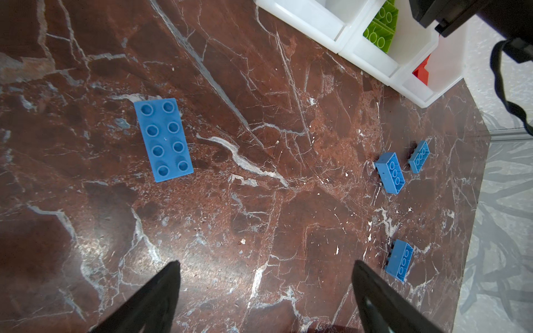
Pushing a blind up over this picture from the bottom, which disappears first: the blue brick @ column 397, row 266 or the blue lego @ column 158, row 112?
the blue brick
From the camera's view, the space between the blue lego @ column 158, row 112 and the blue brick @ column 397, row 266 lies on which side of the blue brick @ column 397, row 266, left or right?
left
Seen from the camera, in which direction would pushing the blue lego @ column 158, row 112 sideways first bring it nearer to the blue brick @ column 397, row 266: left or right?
right
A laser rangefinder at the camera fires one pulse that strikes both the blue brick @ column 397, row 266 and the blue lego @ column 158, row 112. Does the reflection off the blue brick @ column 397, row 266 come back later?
yes
